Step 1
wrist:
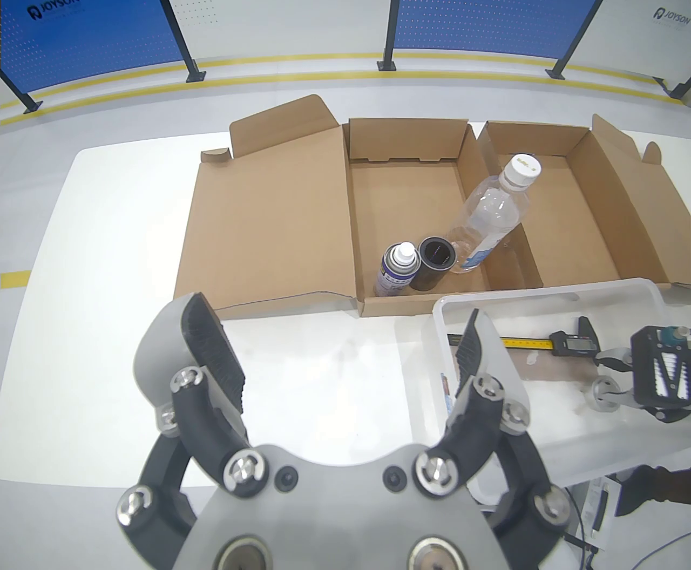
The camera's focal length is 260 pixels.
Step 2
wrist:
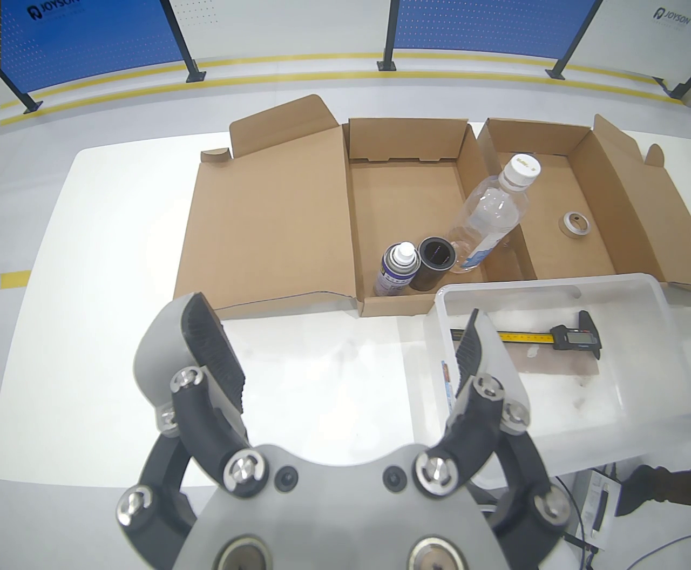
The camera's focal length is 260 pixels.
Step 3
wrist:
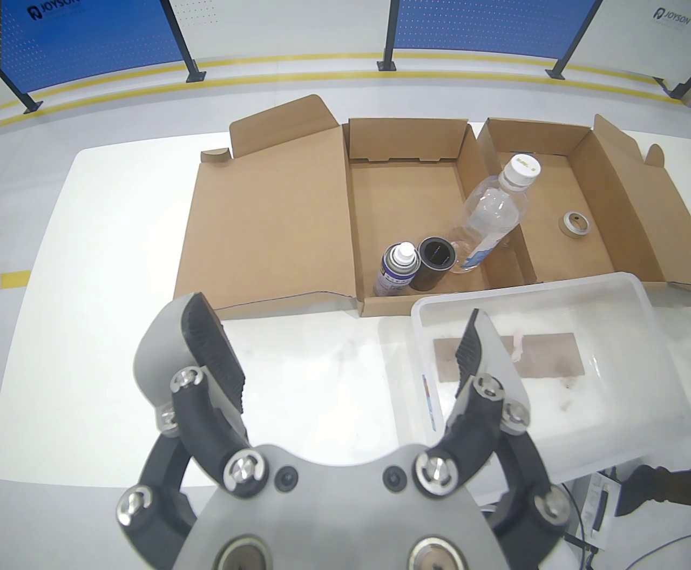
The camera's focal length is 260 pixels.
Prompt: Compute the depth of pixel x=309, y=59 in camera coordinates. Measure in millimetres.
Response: 1947 mm

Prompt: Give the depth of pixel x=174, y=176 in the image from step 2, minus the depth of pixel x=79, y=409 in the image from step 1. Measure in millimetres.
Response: 138 mm

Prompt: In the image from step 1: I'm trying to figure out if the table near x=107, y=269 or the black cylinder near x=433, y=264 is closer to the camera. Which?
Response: the black cylinder

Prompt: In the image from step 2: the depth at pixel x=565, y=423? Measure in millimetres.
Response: 324 mm

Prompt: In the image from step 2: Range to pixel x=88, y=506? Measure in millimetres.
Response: 291 mm

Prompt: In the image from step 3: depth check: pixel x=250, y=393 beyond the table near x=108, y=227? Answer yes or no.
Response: no

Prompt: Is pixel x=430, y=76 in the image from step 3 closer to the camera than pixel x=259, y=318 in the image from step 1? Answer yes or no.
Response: no

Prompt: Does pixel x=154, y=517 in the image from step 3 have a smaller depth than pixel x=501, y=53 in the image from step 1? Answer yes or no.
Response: yes

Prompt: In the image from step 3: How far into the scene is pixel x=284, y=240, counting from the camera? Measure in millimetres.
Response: 369 mm

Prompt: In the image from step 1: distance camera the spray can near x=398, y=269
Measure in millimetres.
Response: 295 mm

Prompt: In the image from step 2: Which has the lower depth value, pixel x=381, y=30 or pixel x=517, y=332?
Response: pixel x=517, y=332

